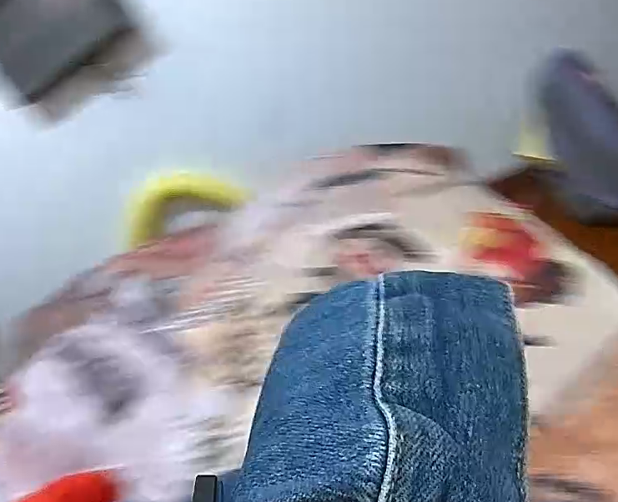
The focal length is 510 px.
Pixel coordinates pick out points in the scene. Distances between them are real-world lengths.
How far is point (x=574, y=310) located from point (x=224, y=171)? 1.18 m
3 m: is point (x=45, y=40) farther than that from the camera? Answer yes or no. No
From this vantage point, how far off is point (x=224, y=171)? 1.50 m
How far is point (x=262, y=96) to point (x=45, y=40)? 0.61 m
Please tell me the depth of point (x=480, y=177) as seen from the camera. 1.57 m
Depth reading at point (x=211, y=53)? 1.33 m
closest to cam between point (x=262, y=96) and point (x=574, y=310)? Point (x=574, y=310)
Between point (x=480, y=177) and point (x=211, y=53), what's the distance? 0.88 m
